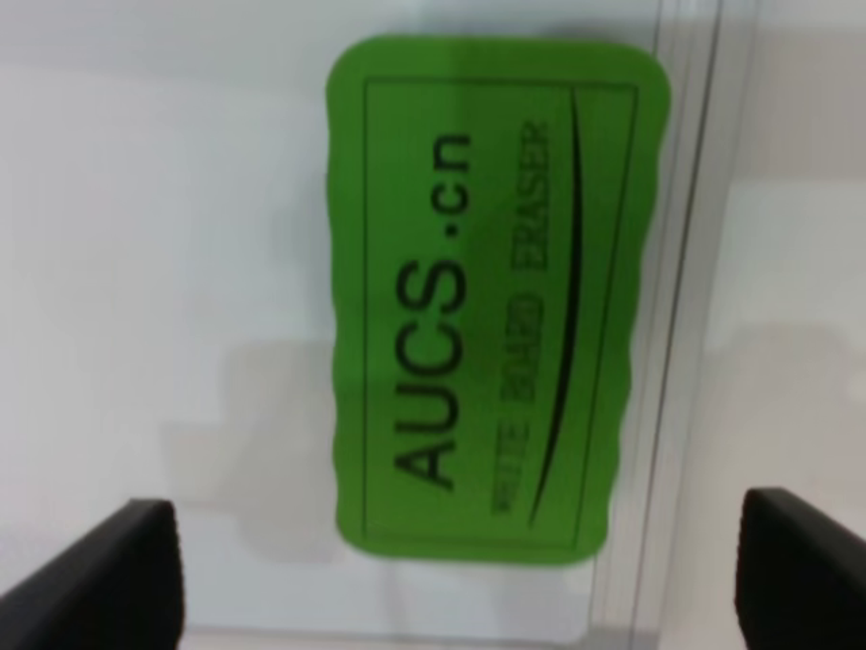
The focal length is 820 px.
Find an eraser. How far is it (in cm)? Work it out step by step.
Pixel: (494, 299)
Opposite edges: (482, 560), (500, 38)
Size in the image = sqrt((500 - 482)**2 + (560 - 38)**2) = 522 px
Actual size ~ 11.6 cm
Depth = focal length * actual size / size in the image = 820 * 11.6 / 522 = 18.2 cm
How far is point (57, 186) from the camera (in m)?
0.18
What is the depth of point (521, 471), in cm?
18.3
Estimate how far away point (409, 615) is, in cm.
22.5
